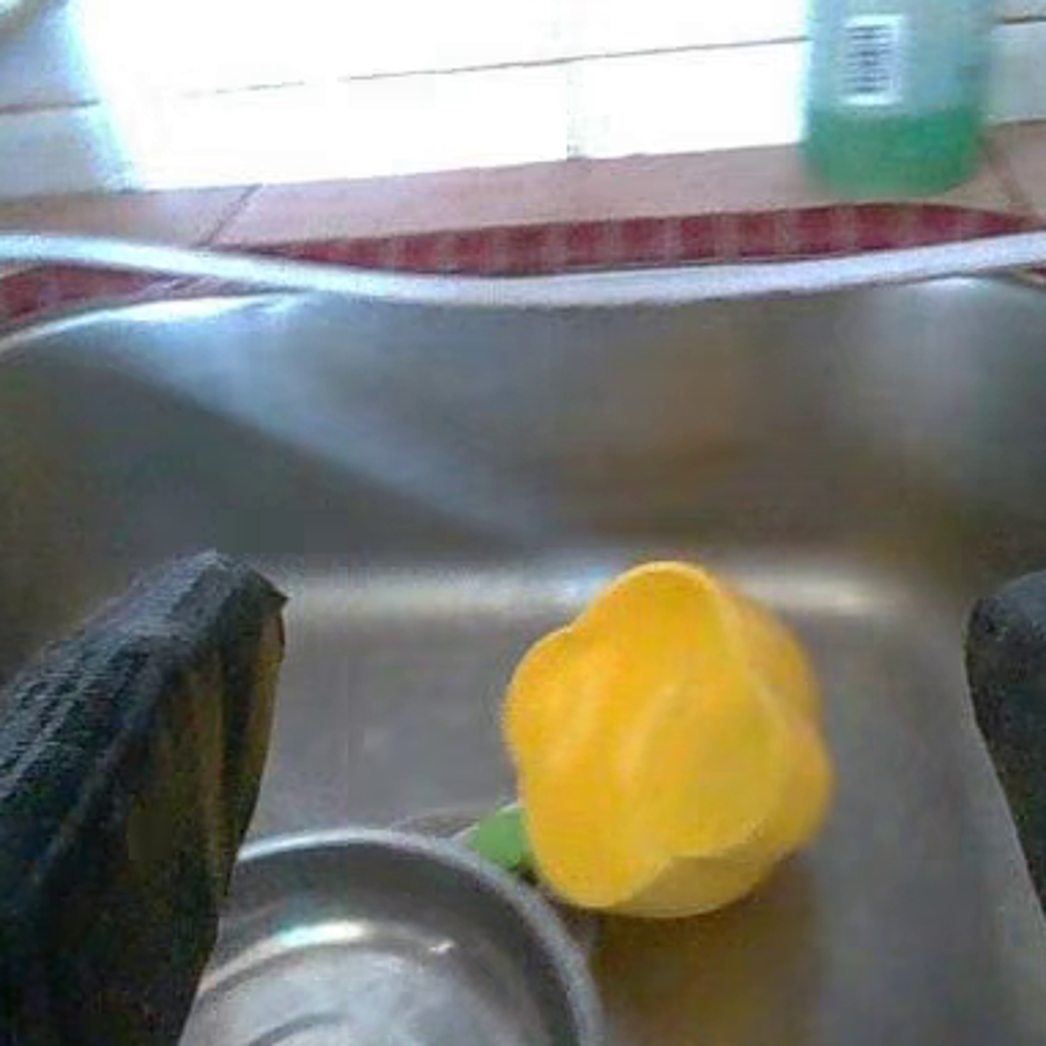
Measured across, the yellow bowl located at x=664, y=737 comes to 9.9 centimeters.
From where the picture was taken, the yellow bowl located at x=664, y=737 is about 32.2 centimeters away.
